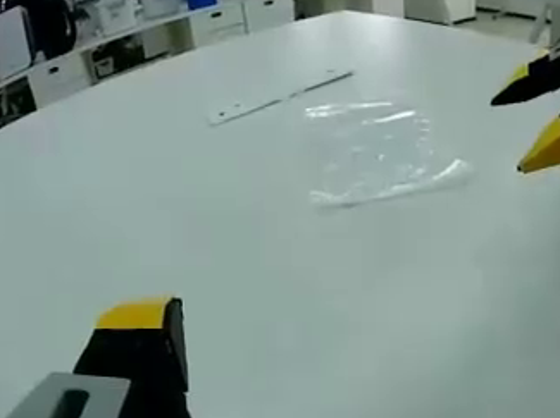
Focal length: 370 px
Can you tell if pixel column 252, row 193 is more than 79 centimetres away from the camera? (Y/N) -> N.
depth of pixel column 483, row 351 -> 20.7 centimetres.
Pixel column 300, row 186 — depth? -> 40.1 centimetres.
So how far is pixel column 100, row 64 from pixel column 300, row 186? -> 454.9 centimetres.
